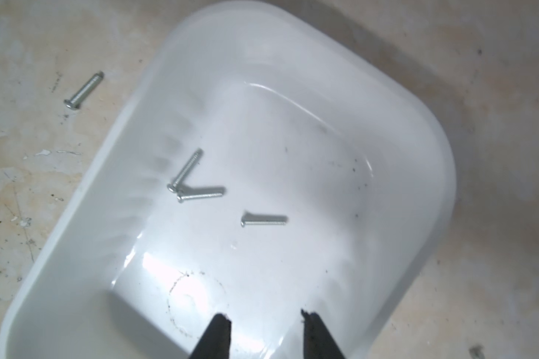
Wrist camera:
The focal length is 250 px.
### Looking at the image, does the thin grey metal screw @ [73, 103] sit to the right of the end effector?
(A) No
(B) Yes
A

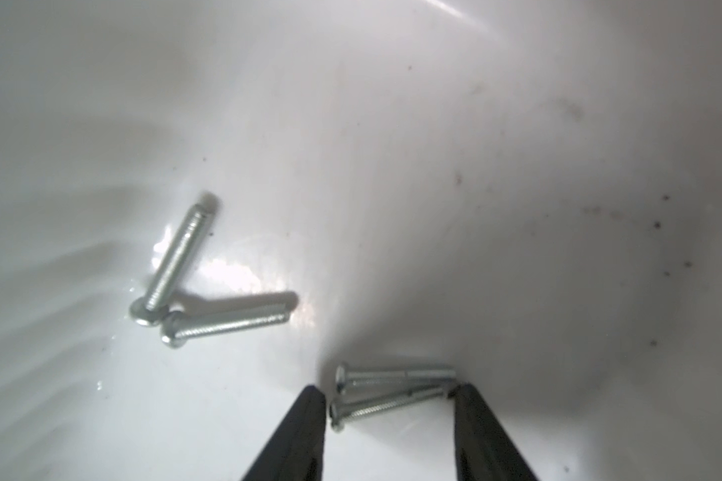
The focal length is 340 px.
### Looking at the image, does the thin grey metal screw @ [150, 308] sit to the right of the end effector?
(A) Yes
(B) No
B

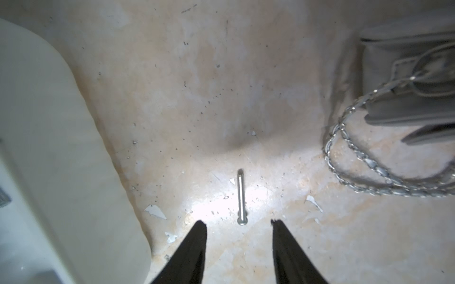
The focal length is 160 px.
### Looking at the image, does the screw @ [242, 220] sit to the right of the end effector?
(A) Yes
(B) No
A

